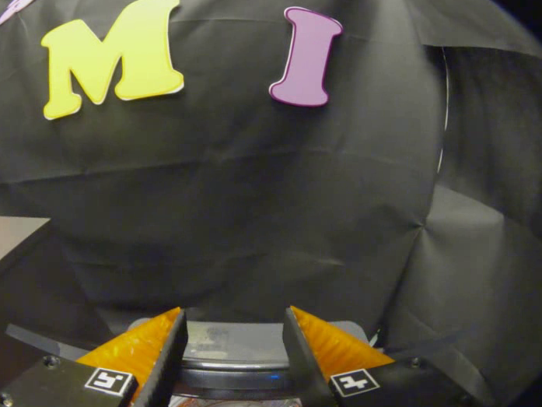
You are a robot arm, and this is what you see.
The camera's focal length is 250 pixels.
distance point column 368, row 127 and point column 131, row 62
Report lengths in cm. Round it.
About 55 cm.

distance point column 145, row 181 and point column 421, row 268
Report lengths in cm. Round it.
About 70 cm.

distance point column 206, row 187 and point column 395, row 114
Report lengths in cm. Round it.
About 48 cm.

